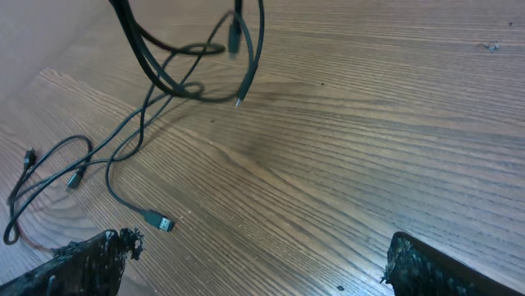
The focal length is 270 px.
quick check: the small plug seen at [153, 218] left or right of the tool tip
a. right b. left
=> b
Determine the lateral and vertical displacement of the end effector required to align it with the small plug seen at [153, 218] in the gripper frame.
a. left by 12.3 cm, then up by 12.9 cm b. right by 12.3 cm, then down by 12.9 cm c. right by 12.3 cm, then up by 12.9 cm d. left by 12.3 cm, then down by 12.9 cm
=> d
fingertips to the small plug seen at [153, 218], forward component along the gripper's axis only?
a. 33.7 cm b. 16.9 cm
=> b
